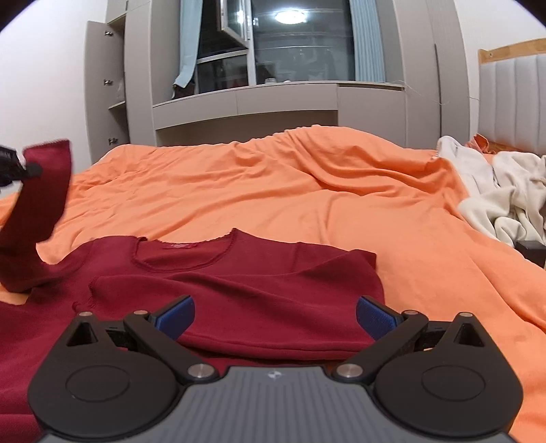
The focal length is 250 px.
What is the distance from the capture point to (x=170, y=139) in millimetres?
1837

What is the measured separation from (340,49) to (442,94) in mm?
1244

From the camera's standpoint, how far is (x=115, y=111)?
175.5 cm

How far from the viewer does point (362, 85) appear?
4.492 feet

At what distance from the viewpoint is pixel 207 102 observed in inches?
61.49

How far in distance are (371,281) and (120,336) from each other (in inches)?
9.06

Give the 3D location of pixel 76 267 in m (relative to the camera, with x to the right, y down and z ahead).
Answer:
(-0.333, 0.049, 0.325)

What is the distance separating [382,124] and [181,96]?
154.5 centimetres

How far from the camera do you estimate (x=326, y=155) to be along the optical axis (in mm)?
693

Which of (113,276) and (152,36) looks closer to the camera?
(113,276)

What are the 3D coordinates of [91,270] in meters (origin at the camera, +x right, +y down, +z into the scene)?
(-0.282, 0.050, 0.310)

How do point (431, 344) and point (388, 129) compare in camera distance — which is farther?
point (388, 129)

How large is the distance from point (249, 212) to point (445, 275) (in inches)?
14.89

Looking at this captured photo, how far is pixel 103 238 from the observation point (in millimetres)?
389

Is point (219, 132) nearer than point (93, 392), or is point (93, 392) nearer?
point (93, 392)

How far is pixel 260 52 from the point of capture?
206.8 centimetres

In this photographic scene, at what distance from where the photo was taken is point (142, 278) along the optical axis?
0.273m

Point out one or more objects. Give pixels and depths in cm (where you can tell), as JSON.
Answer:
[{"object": "window ledge", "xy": [273, 102]}, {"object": "dark red long-sleeved shirt", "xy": [238, 286], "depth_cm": 25.0}, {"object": "orange bedcover", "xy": [307, 191]}, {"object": "padded headboard", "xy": [512, 102]}]
